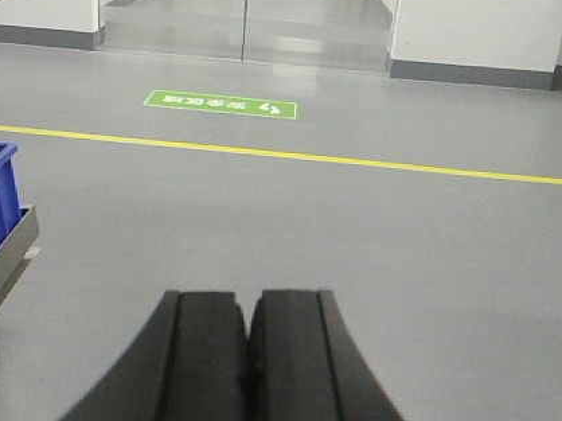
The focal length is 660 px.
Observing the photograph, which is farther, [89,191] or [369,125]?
[369,125]

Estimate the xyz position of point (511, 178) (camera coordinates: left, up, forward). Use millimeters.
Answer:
(-923, 134, 2730)

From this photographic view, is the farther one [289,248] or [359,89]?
[359,89]

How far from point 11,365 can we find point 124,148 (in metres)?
1.321

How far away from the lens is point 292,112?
3.264m

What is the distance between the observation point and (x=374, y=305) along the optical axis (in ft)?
5.961

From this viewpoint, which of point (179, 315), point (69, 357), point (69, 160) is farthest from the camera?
point (69, 160)

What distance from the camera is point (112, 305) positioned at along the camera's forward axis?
5.563 ft

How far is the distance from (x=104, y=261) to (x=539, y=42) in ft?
10.289

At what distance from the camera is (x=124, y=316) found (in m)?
1.661

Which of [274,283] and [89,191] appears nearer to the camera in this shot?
[274,283]

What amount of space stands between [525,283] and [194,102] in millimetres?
1853

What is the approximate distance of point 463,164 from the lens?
282.7 cm

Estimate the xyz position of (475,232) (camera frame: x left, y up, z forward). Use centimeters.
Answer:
(-64.3, -6.7, 226.7)

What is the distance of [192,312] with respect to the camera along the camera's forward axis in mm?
115

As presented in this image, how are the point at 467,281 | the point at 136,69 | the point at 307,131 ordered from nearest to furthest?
the point at 467,281
the point at 307,131
the point at 136,69

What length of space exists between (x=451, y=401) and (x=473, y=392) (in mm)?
70

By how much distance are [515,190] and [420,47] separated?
1.648m

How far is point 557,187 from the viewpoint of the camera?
268.1 cm

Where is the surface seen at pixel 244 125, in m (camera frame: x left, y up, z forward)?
(0.167, 0.389, 3.012)

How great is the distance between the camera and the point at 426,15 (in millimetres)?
3919

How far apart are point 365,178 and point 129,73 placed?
171.9 cm

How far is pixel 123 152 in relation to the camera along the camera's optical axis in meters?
2.599
